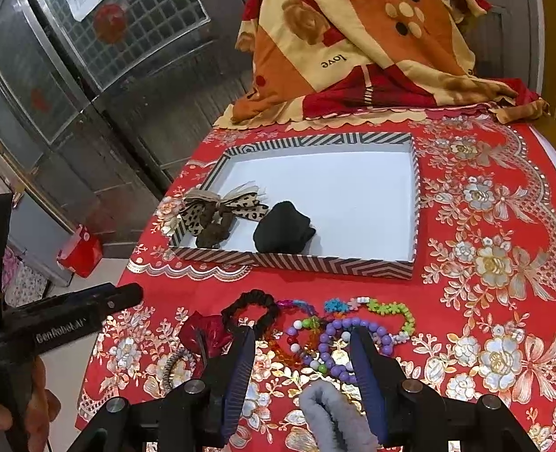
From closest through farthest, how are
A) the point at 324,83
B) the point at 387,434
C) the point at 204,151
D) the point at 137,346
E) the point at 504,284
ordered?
the point at 387,434 < the point at 504,284 < the point at 137,346 < the point at 324,83 < the point at 204,151

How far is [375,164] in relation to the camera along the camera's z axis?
387 millimetres

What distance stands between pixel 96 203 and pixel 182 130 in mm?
1130

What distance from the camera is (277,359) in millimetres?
255

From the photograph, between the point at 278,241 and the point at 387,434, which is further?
the point at 278,241

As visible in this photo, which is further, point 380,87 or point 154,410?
point 380,87

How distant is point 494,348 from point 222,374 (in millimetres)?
248

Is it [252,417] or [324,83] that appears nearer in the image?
[252,417]

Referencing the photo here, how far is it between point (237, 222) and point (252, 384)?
0.233 meters

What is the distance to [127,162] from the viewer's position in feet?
3.927

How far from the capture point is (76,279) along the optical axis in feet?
7.141

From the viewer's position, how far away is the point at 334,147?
16.91 inches

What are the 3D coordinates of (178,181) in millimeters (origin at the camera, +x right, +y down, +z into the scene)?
(-213, -100, 556)

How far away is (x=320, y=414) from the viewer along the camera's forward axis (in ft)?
0.568

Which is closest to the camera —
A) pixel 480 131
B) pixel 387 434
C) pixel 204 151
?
pixel 387 434

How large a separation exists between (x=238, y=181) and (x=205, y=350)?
0.296 meters

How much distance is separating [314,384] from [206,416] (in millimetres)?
155

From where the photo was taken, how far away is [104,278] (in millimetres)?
1952

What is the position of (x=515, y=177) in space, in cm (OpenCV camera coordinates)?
(34.1, -8.7, 28.4)

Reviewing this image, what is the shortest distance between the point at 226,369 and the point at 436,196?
0.334m

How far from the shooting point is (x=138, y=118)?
1.044 meters

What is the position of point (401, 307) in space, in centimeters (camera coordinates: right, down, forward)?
(11.8, 7.6, 23.5)

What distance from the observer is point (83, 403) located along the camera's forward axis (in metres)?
0.293
